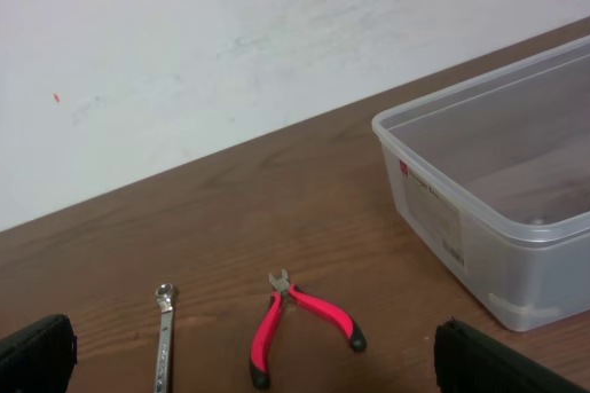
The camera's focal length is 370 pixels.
The lateral offset of the pliers from the gripper fingertips is 48 mm right.
Along the gripper's pointing direction, the wrench lies ahead of the fingertips by 223 mm.
For the fingertips to be even with the white label, the arm must advance 170 mm.
In the left-right direction, the wrench is displaced from the claw by 89 mm left.
The lateral correction needed for the white label is to the right.
Taken left-right from the claw, the container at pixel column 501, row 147 is located 247 mm right.
